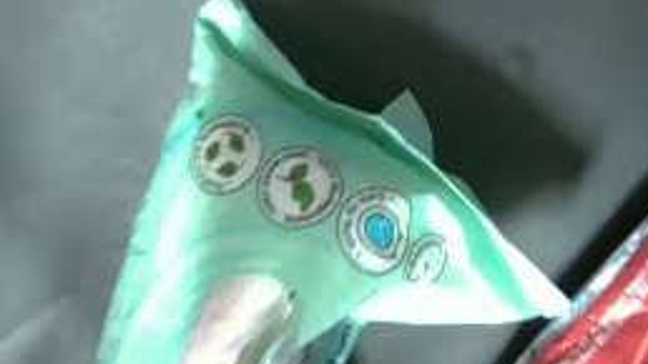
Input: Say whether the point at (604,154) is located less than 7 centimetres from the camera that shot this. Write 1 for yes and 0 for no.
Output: 0
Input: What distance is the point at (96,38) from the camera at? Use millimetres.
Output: Its depth is about 166 millimetres.
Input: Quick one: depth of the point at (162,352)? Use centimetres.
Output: Around 13.9 centimetres.
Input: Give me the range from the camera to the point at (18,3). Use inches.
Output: About 6.5 inches from the camera.
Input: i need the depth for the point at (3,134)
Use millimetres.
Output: 173 millimetres, roughly.
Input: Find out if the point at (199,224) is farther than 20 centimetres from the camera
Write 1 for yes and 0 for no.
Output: 0
